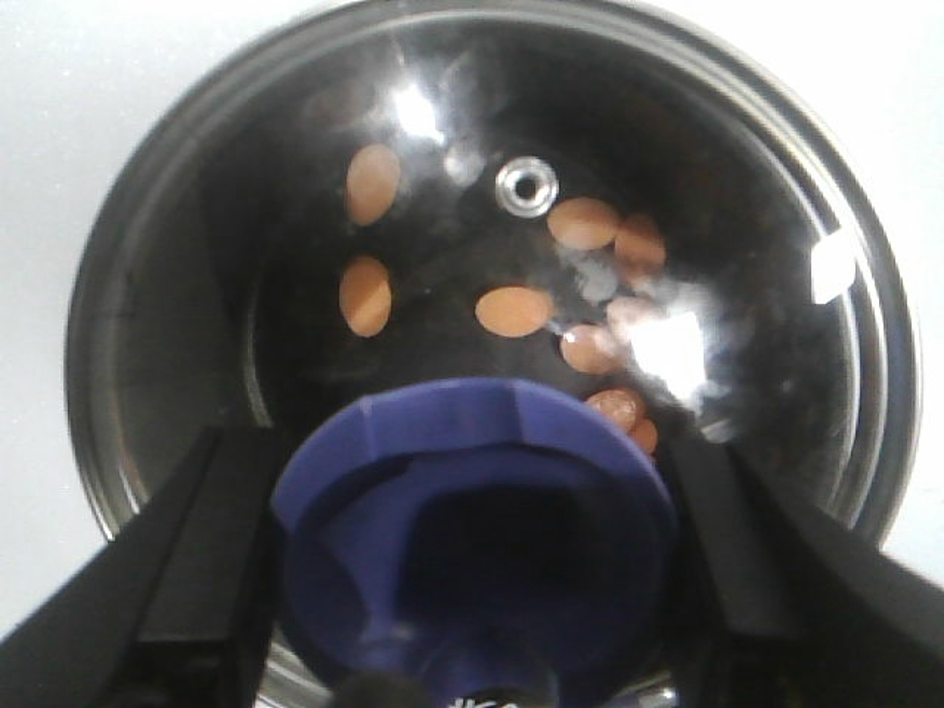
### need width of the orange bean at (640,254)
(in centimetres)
1.6

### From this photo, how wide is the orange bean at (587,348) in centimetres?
2.0

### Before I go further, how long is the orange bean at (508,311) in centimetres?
2.6

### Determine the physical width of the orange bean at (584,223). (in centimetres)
2.4

